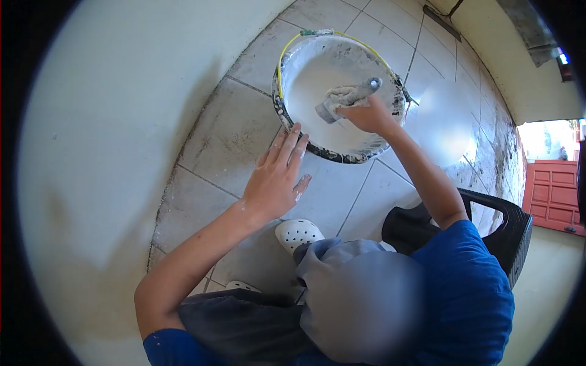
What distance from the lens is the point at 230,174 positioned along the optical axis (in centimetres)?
50.7

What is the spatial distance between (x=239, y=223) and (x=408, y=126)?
67.1 centimetres

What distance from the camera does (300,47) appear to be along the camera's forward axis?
312mm

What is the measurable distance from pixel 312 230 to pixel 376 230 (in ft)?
0.78

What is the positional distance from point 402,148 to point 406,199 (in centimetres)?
42.7

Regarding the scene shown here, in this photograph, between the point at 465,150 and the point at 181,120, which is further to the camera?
the point at 465,150

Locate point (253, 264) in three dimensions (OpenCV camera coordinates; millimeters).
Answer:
(-164, 260, 526)

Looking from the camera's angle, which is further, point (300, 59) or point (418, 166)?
point (300, 59)

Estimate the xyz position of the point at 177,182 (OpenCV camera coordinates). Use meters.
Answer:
(-0.391, 0.002, 0.472)

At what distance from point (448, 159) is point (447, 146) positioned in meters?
0.06

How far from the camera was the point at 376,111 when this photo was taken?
0.27m

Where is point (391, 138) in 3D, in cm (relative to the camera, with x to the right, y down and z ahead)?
(13.4, -6.7, 26.9)

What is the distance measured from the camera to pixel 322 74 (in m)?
0.42

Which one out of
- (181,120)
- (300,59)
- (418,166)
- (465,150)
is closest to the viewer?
(418,166)

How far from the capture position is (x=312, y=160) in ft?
1.81

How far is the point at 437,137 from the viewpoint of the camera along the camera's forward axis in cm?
65.0

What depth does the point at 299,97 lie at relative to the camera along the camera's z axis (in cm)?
42.9

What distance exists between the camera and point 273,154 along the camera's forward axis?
30.4 centimetres

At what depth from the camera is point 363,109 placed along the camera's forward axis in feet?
0.92

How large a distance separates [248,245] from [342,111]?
0.45m

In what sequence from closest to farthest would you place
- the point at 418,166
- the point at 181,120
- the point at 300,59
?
the point at 418,166 < the point at 300,59 < the point at 181,120

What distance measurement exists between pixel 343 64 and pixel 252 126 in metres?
0.31

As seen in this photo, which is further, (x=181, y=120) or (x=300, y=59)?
(x=181, y=120)
